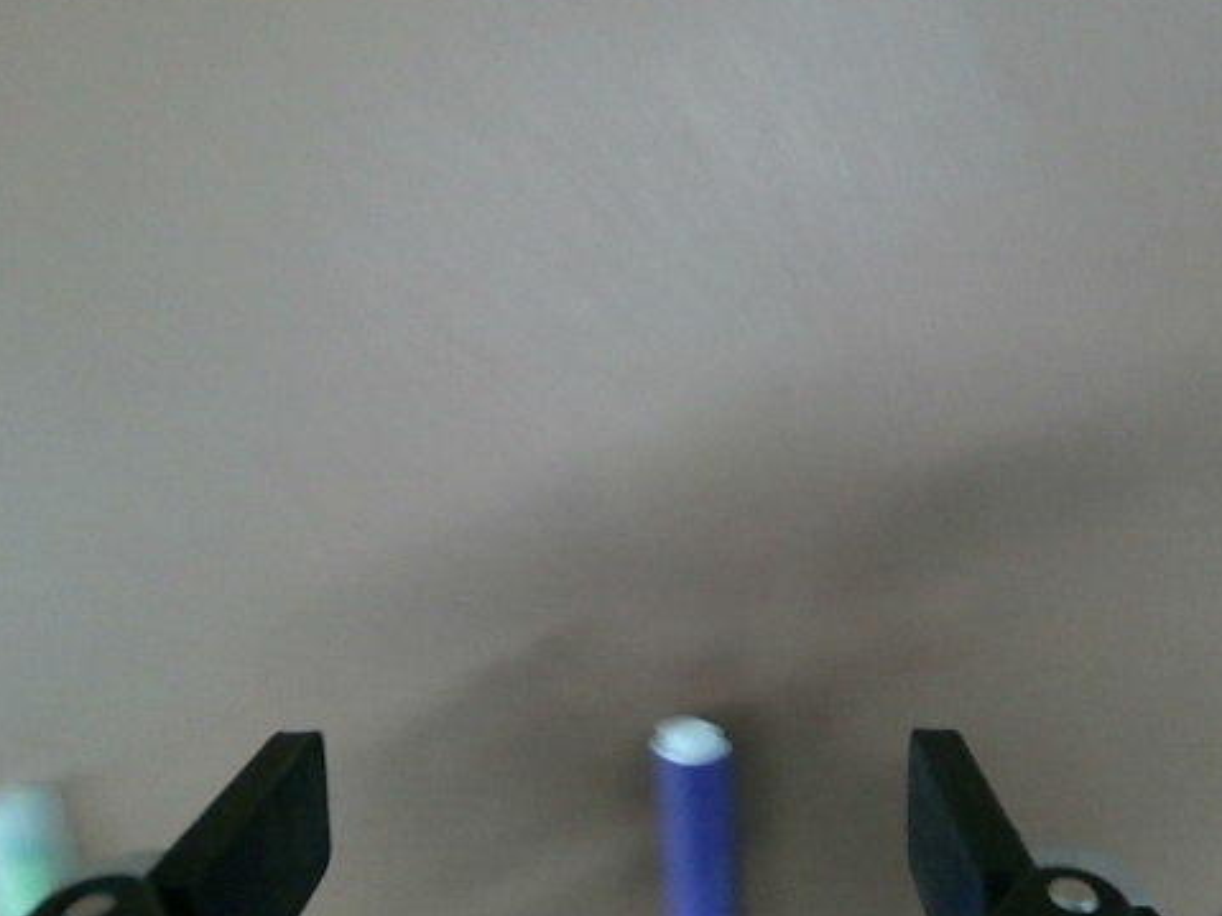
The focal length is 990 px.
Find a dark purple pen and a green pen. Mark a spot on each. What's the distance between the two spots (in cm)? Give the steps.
Dark purple pen: pixel (695, 856), depth ~ 22.1 cm
Green pen: pixel (6, 845), depth ~ 23.2 cm
Gap across the image ~ 16.3 cm
Depth gap = 23.2 - 22.1 = 1.1 cm
Straight-line distance = sqrt(gap across the image**2 + depth gap**2) = sqrt(16.3**2 + 1.1**2) = 16.3 cm
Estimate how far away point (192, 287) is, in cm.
23.1
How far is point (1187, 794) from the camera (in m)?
0.225
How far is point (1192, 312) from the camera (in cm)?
22.1
